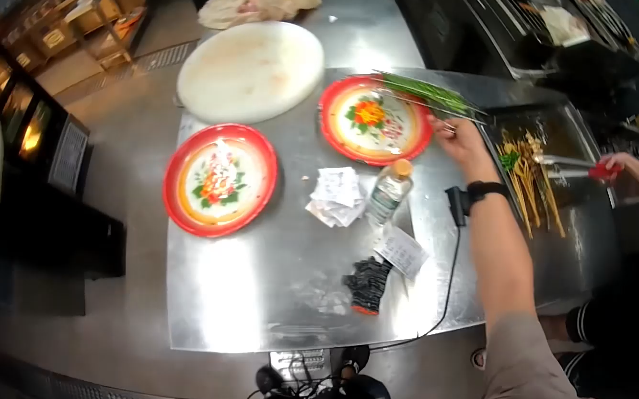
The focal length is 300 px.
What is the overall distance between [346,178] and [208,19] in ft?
3.296

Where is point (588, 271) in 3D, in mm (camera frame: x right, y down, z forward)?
(2204, 524, 1603)

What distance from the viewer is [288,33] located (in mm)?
913

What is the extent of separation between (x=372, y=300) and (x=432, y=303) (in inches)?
5.90

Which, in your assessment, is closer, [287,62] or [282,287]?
[282,287]

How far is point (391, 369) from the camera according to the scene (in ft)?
4.540

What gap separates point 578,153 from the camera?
89.9 cm

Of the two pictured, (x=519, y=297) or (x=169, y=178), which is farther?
(x=169, y=178)

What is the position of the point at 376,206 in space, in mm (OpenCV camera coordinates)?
(129, 16, 663)

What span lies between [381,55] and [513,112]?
51.7cm

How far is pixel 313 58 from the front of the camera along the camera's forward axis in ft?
2.870

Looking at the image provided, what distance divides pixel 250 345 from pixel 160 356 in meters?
1.162

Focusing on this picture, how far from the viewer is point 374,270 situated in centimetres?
64.7

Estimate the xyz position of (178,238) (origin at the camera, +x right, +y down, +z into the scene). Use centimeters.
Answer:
(-36.8, 9.3, 69.9)

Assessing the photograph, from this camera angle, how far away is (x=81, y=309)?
137.8 centimetres

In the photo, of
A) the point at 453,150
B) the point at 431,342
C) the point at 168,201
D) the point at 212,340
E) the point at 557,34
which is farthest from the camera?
the point at 431,342

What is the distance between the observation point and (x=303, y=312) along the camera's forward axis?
0.627m

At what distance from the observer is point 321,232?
2.290 ft

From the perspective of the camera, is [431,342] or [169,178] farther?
[431,342]

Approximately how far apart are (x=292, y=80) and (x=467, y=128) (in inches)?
21.82

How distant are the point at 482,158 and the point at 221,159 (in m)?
0.619

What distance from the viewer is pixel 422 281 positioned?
64.4 centimetres

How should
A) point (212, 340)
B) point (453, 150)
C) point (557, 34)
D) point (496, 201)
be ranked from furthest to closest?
point (557, 34) > point (212, 340) > point (453, 150) > point (496, 201)
